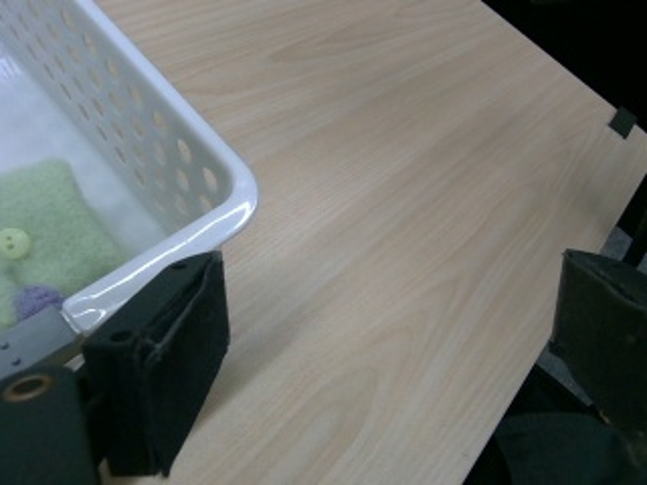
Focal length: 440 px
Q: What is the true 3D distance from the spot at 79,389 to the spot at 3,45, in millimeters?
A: 263 mm.
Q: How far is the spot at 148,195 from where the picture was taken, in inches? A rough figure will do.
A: 8 in.
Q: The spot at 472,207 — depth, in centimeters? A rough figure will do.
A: 28 cm.
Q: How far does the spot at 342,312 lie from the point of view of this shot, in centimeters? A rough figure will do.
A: 22 cm.
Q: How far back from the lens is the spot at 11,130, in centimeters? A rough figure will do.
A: 23 cm.
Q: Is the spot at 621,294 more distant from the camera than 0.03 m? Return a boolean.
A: True
